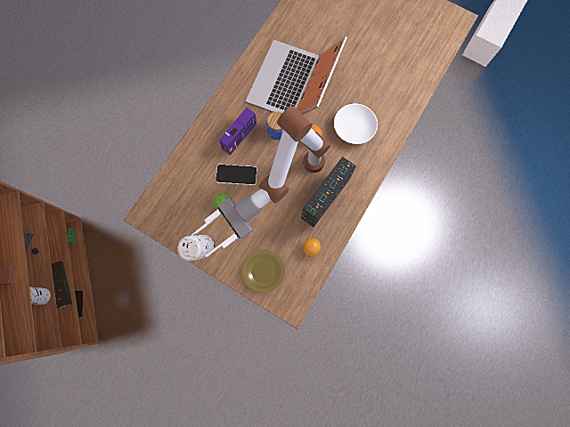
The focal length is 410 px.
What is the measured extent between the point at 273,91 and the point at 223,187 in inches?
17.37

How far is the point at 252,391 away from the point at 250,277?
974 mm

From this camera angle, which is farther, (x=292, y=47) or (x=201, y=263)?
(x=292, y=47)

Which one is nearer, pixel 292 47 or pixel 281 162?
pixel 281 162

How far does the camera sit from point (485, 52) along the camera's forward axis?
2481 millimetres

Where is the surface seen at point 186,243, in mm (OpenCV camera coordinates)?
(-293, 89, 1212)

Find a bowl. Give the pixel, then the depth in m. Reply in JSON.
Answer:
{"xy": [355, 124], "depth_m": 1.609}

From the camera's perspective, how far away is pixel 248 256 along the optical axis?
1.475 m

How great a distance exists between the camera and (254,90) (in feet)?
5.360

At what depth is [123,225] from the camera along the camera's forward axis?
2338 mm

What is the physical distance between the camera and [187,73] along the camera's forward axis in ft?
8.417

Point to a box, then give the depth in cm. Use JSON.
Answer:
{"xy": [238, 131], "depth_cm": 150.7}

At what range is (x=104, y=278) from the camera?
226.8cm

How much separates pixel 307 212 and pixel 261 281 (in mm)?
312

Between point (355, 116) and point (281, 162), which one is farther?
point (355, 116)

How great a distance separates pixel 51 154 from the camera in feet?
7.998

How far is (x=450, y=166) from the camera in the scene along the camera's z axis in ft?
7.959

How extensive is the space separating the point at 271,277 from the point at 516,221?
5.414 feet

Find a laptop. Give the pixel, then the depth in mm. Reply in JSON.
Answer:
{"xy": [293, 77], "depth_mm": 1646}

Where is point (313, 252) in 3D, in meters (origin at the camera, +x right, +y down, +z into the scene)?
(0.100, 0.137, 1.443)

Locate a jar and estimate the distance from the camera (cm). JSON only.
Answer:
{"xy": [272, 125], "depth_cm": 150.9}
